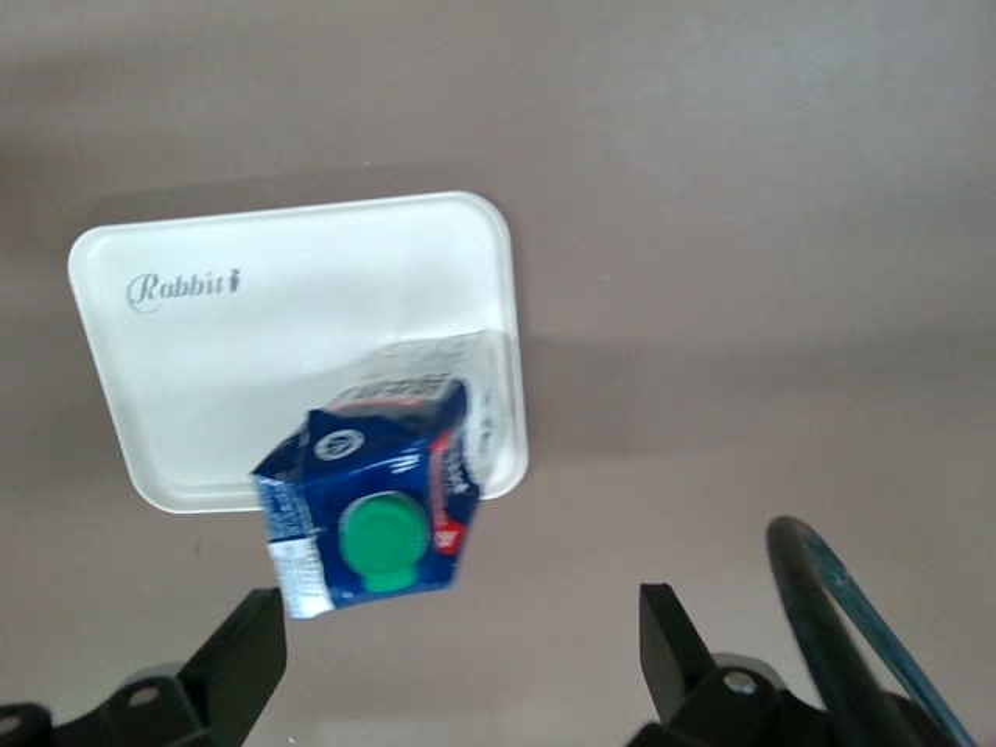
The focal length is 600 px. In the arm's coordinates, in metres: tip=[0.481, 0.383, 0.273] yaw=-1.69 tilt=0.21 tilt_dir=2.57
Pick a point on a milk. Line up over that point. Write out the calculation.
Milk: at (374, 506)
Where the gripper would land: (518, 346)
Gap right in the picture ≈ -0.043 m
Gap up in the picture ≈ -0.009 m
Picture right, in the arm's axes = (cos(yaw), sin(yaw)) = (cos(-1.69), sin(-1.69)) = (-0.119, -0.993)
Picture up, in the arm's axes = (-sin(yaw), cos(yaw)) = (0.993, -0.119)
Move = gap right * picture right + gap up * picture up = -0.043 * (-0.119, -0.993) + (-0.009) * (0.993, -0.119) = (-0.004, 0.044) m
Goal = tip + move = (0.481, 0.383) + (-0.004, 0.044) = (0.477, 0.427) m
Length of the move = sqrt((-0.004)^2 + 0.044^2) = 0.044 m
Lined up to begin with (within 0.02 m)? 0.044 >= 0.02, so no
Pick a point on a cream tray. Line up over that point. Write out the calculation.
Cream tray: at (234, 358)
Where the gripper would land: (518, 346)
Gap right in the picture ≈ -0.205 m
Gap up in the picture ≈ -0.009 m
Picture right, in the arm's axes = (cos(yaw), sin(yaw)) = (cos(-1.69), sin(-1.69)) = (-0.119, -0.993)
Picture up, in the arm's axes = (-sin(yaw), cos(yaw)) = (0.993, -0.119)
Move = gap right * picture right + gap up * picture up = -0.205 * (-0.119, -0.993) + (-0.009) * (0.993, -0.119) = (0.015, 0.205) m
Goal = tip + move = (0.481, 0.383) + (0.015, 0.205) = (0.496, 0.588) m
Length of the move = sqrt(0.015^2 + 0.205^2) = 0.206 m
Lined up to begin with (within 0.02 m)? 0.206 >= 0.02, so no
